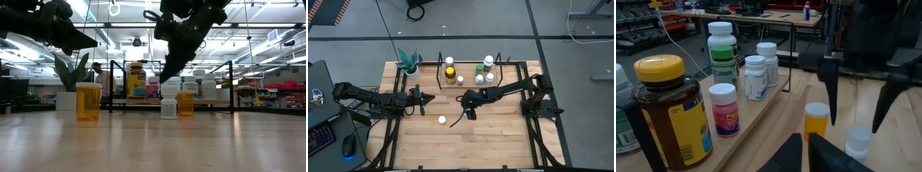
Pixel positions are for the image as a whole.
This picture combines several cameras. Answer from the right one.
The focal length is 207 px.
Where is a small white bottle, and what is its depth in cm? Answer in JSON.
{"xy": [858, 142], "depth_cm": 30.1}
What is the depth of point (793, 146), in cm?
8.7
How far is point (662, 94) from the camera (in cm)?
21.7
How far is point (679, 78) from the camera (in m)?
0.226
